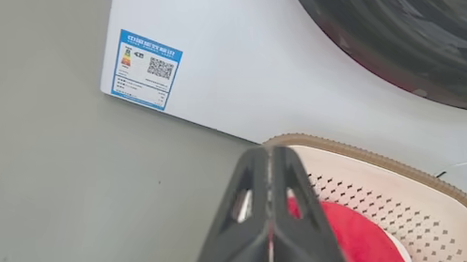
Suppose the laundry basket located at column 421, row 210 and a cup placed at the exact middle of the image trade positions. Which way does the cup travel, left or right?
right
Pushing it toward the image centre, which direction does the laundry basket located at column 421, row 210 go: right or left?
left
